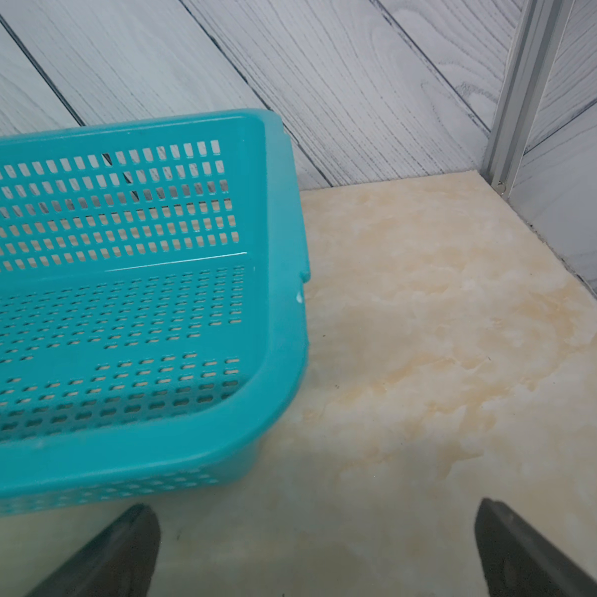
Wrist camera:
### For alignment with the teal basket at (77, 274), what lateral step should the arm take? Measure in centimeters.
left by 21.6 centimeters

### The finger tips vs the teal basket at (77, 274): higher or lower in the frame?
lower

